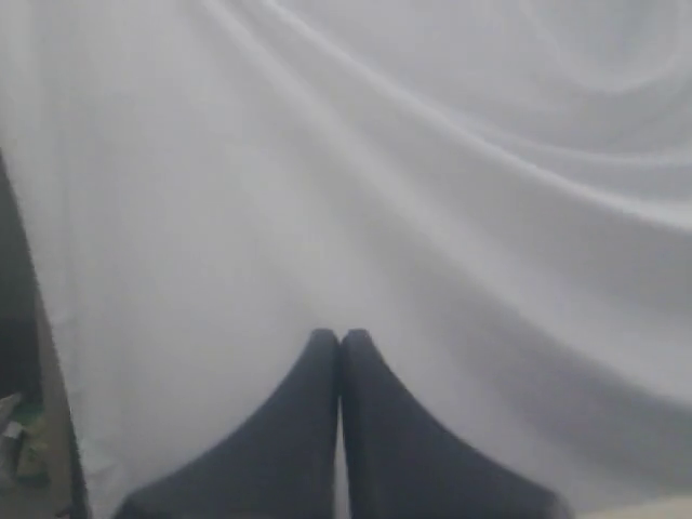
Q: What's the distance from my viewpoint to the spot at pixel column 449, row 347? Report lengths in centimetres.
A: That's 102.7 cm.
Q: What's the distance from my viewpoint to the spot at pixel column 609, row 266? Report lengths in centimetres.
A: That's 99.4 cm.
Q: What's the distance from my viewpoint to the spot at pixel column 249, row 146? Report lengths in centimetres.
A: That's 98.1 cm.
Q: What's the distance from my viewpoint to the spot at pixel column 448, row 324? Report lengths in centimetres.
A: That's 102.7 cm.
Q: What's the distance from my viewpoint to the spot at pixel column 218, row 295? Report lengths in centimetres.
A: That's 99.4 cm.
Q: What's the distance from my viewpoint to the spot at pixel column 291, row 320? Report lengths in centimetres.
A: That's 99.7 cm.
